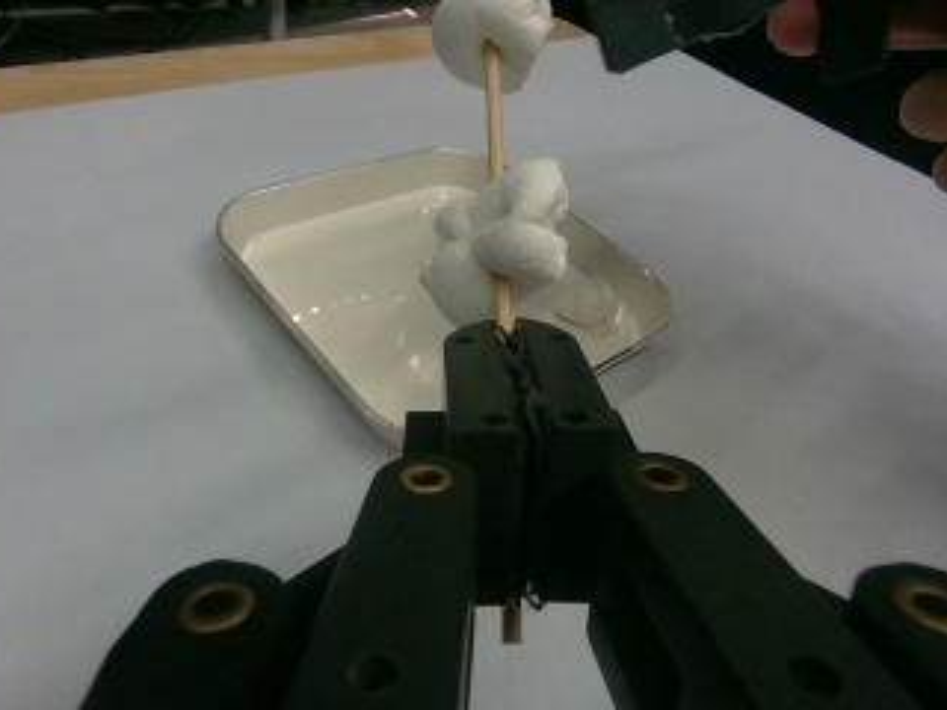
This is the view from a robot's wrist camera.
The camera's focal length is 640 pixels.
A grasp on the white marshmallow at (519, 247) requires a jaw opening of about 0.011 m.
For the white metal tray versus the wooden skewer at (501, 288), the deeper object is the white metal tray.
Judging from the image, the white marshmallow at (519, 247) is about 0.018 m long.
